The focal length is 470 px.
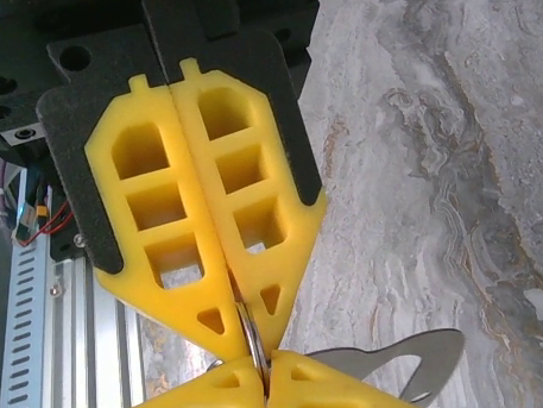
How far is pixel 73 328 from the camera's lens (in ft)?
1.30

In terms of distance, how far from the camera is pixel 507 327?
0.31m

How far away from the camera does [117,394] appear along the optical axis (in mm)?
356

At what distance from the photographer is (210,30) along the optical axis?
9.9cm

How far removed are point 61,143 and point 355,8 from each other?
0.49 m

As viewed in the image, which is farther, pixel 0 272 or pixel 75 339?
pixel 0 272

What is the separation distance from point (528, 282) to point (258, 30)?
0.994 ft

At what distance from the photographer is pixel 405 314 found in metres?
0.33

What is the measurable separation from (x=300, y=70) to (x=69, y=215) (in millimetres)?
371

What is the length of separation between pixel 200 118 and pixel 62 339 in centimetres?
36.5

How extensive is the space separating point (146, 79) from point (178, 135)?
0.01 meters

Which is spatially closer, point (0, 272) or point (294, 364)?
point (294, 364)

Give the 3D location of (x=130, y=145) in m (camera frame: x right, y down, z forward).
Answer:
(-0.030, -0.012, 0.098)

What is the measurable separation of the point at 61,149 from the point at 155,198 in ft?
0.07

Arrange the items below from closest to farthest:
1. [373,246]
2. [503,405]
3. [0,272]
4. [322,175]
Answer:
[503,405] < [373,246] < [322,175] < [0,272]

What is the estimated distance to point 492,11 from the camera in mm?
462

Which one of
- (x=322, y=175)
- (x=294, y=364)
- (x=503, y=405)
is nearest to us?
(x=294, y=364)

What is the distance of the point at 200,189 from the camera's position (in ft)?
0.32

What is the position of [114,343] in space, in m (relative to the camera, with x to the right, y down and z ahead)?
(-0.130, 0.115, 0.379)

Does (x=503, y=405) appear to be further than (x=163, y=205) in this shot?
Yes

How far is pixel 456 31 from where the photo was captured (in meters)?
0.46

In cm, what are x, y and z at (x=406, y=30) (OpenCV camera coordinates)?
(13.9, -17.8, 47.7)

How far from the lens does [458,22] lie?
0.47 metres
